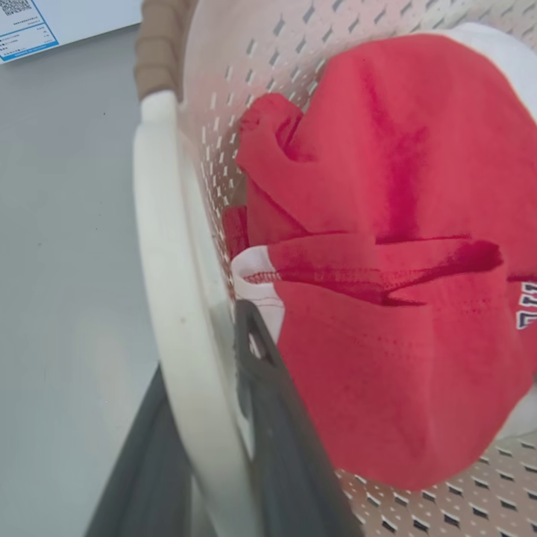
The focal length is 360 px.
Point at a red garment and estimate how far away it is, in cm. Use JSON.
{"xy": [405, 213], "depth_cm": 15.1}
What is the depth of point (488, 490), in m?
0.160
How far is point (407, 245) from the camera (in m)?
0.143
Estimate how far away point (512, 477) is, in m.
0.163
